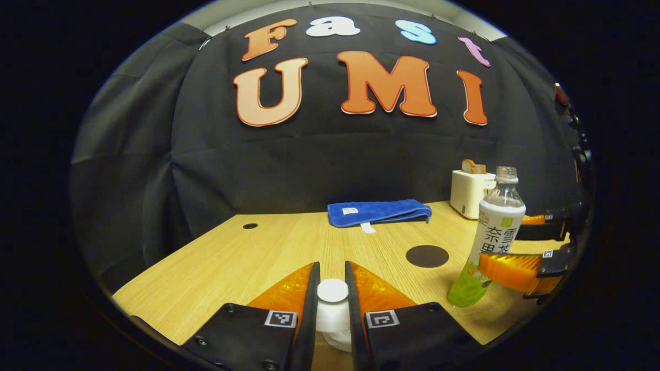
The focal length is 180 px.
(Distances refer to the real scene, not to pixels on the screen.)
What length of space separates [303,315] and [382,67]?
799mm

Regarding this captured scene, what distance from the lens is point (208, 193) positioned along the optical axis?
67.4cm

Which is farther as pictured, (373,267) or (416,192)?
(416,192)

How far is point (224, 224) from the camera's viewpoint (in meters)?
0.63

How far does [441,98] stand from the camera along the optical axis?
1.707ft

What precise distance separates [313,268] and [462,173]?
63.3 cm

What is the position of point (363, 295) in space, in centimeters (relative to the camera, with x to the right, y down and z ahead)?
(2.2, 7.9, 9.0)

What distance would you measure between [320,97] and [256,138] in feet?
1.03

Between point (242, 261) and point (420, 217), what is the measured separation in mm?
583

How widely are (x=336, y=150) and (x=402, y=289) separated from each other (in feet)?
1.84

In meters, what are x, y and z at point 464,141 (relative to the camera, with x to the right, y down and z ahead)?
(0.572, -0.219, 0.568)

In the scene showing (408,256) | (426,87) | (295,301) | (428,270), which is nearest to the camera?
(295,301)

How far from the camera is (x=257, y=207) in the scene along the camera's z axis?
745 millimetres

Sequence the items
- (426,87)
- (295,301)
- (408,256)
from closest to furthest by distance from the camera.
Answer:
(295,301)
(408,256)
(426,87)

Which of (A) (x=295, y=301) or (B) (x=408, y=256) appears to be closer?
(A) (x=295, y=301)

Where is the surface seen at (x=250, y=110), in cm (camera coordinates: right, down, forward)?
(-32.4, -35.3, 60.9)

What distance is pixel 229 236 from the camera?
1.672 ft

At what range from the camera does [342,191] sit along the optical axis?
709 mm

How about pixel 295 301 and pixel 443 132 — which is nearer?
pixel 295 301

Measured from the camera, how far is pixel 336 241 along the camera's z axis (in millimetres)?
467

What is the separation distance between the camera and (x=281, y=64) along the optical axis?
0.55 metres

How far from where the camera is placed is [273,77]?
57.0cm

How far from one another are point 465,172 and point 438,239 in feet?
1.03
